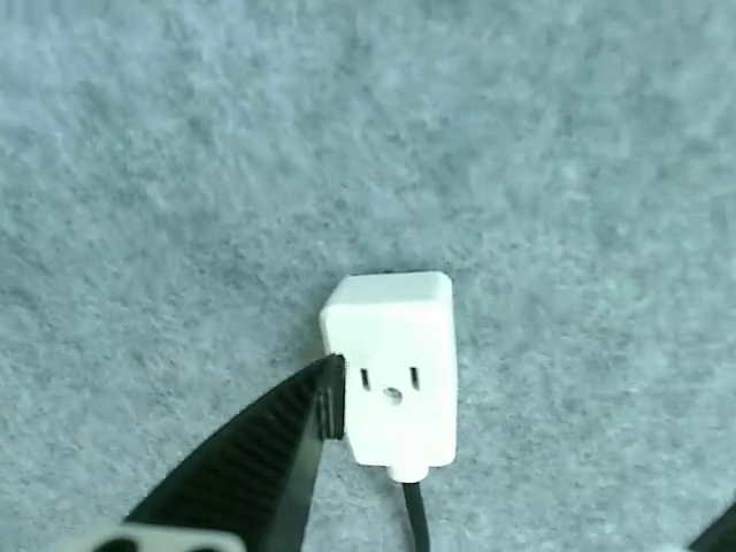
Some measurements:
### Quick check: how far is the white outlet socket at x=397, y=368 from pixel x=602, y=316, in cm? Answer in JSON.
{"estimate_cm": 5.5}

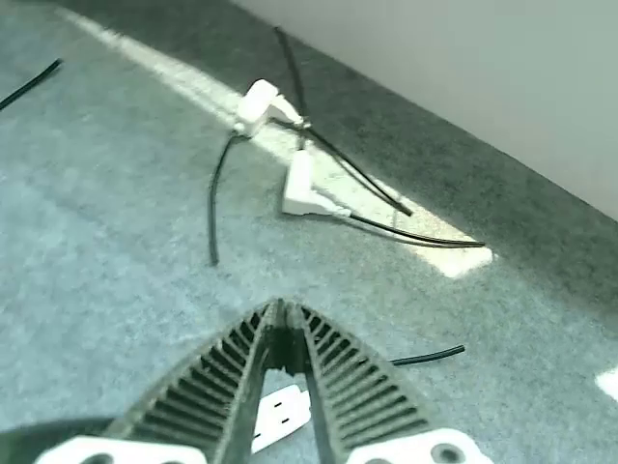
### Quick check: how far is the white outlet socket at x=282, y=411 from pixel x=53, y=208, in cm? Answer in JSON.
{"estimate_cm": 25.2}

